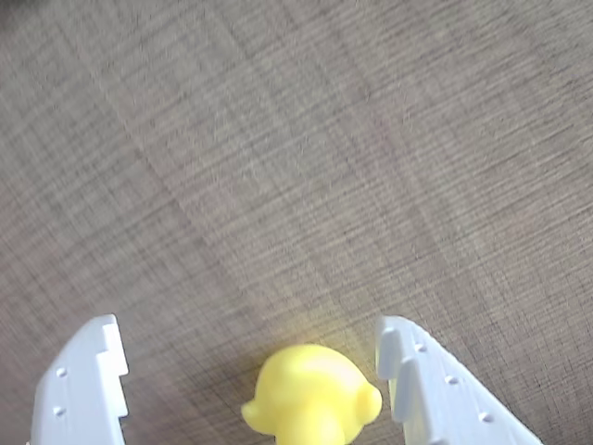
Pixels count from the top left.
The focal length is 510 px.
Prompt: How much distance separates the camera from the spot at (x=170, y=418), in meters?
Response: 0.143 meters

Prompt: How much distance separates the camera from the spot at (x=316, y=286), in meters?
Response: 0.119 meters

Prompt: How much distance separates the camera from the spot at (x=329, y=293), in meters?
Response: 0.119 meters

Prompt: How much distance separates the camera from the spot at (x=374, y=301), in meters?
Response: 0.120 meters

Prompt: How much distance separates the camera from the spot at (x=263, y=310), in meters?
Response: 0.122 meters

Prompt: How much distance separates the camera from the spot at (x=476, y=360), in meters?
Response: 0.128 meters

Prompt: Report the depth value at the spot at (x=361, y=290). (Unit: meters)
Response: 0.119 meters

